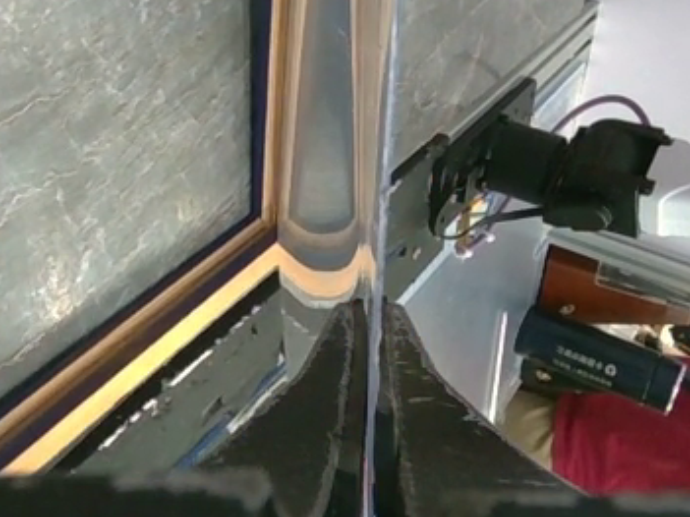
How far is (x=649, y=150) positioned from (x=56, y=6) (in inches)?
19.37

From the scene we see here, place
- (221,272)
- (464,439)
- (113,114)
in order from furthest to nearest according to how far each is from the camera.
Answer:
(221,272) → (113,114) → (464,439)

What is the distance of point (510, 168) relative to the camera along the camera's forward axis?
704mm

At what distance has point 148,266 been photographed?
385 mm

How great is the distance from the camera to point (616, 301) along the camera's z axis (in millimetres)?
1118

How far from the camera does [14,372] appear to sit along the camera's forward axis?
33.6cm

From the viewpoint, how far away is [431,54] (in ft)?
1.89

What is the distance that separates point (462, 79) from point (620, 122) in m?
0.13

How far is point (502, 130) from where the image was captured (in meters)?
0.71

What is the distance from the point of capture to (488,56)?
672 mm

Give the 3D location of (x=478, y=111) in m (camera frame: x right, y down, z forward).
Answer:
(0.112, -0.123, 0.700)

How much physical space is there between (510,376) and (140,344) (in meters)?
0.85

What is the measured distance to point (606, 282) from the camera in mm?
1106

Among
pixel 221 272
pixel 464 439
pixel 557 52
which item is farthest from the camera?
pixel 557 52

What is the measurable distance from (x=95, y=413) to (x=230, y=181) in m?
0.12

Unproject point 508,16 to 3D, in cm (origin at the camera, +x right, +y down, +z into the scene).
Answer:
(13.4, -19.8, 68.3)

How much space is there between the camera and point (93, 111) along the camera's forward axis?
321 millimetres

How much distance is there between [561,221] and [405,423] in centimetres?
60.9

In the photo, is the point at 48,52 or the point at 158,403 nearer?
the point at 48,52

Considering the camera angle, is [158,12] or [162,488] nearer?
[162,488]

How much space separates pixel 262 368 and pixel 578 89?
0.61 m

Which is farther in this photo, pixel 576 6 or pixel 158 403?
pixel 576 6

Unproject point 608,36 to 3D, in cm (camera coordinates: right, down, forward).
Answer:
(29.9, -25.1, 93.8)
